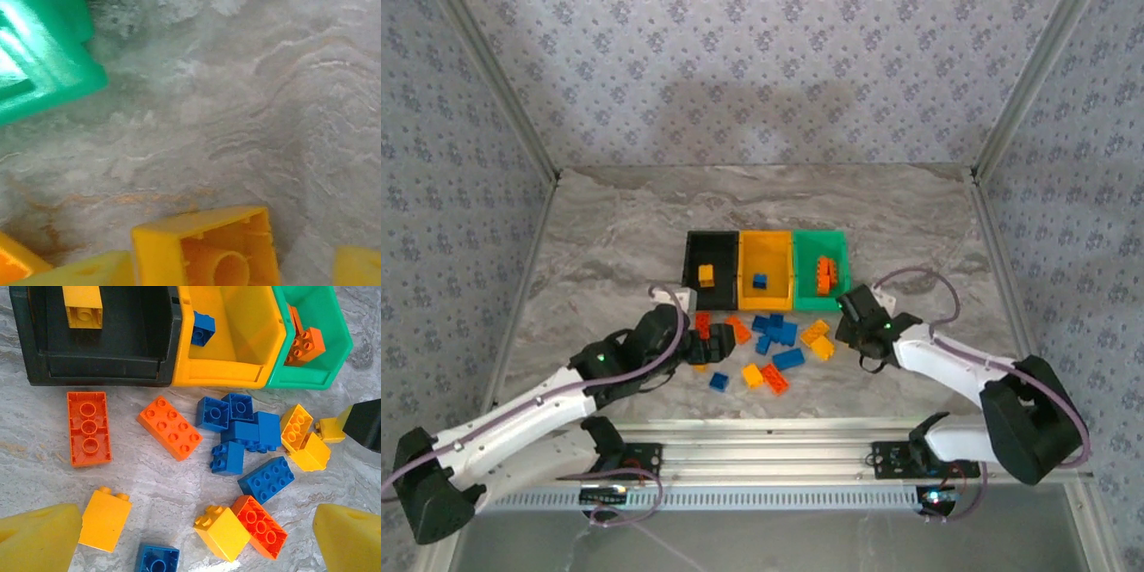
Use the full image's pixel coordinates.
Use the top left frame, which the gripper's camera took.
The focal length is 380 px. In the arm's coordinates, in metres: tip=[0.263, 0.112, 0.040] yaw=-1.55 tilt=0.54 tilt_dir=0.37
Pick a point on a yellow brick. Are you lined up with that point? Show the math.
Yellow brick: pixel (210, 278)
Where the gripper would land: (242, 254)
Gap right in the picture ≈ -0.007 m
Gap up in the picture ≈ -0.004 m
Picture right, in the arm's axes = (cos(yaw), sin(yaw)) = (cos(-1.55), sin(-1.55)) = (0.021, -1.000)
Picture up, in the arm's axes = (-sin(yaw), cos(yaw)) = (1.000, 0.021)
Move = gap right * picture right + gap up * picture up = -0.007 * (0.021, -1.000) + (-0.004) * (1.000, 0.021) = (-0.004, 0.007) m
Goal = tip + move = (0.263, 0.112) + (-0.004, 0.007) = (0.259, 0.119) m
Distance to move = sqrt((-0.004)^2 + 0.007^2) = 0.008 m
Lined up (within 0.02 m)? 0.008 < 0.02, so yes
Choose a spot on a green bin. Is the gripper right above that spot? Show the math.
Green bin: pixel (7, 56)
Where the gripper would land: (242, 254)
Gap right in the picture ≈ -0.052 m
Gap up in the picture ≈ 0.053 m
Picture right, in the arm's axes = (cos(yaw), sin(yaw)) = (cos(-1.55), sin(-1.55)) = (0.021, -1.000)
Picture up, in the arm's axes = (-sin(yaw), cos(yaw)) = (1.000, 0.021)
Move = gap right * picture right + gap up * picture up = -0.052 * (0.021, -1.000) + 0.053 * (1.000, 0.021) = (0.052, 0.053) m
Goal = tip + move = (0.263, 0.112) + (0.052, 0.053) = (0.315, 0.165) m
Distance to move = sqrt(0.052^2 + 0.053^2) = 0.074 m
Lined up (within 0.02 m)? 0.074 >= 0.02, so no
